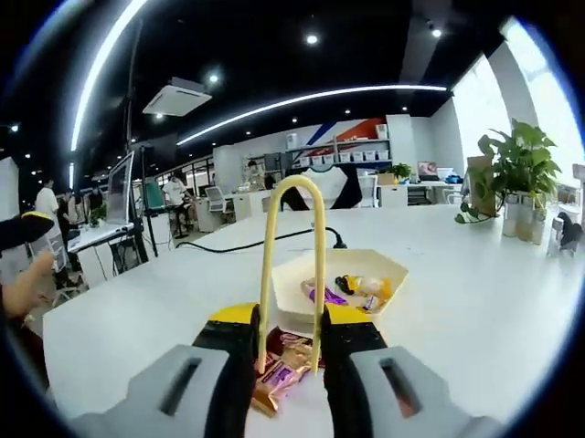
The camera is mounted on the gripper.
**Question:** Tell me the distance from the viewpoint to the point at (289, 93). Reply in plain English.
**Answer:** Its depth is about 11.4 feet.

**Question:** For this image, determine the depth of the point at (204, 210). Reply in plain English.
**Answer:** About 12.6 feet from the camera.

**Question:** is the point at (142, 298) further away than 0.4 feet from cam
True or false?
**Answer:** true

